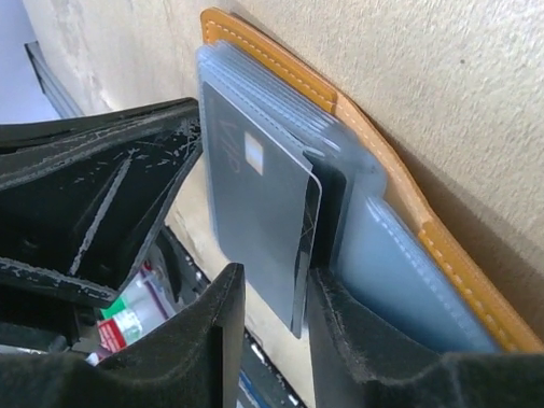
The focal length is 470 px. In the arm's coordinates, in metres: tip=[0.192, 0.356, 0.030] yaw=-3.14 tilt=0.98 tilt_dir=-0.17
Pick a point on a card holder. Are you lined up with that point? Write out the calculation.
Card holder: at (225, 27)
Where the gripper would land if lowered vertically: (282, 266)
Gap right in the image: about -0.045 m
Gap up in the image: about 0.061 m
Image right, in the arm's axes = (cos(yaw), sin(yaw)) = (cos(-3.14), sin(-3.14)) = (-1.000, -0.002)
Image up, in the arm's axes = (-sin(yaw), cos(yaw)) = (0.002, -1.000)
Move = gap right * image right + gap up * image up = -0.045 * (-1.000, -0.002) + 0.061 * (0.002, -1.000) = (0.045, -0.061) m
Goal = tip + move = (0.192, 0.356) + (0.045, -0.061) = (0.237, 0.295) m
Length of the move = sqrt(0.045^2 + (-0.061)^2) = 0.076 m
Lined up (within 0.02 m)? 0.076 >= 0.02, so no
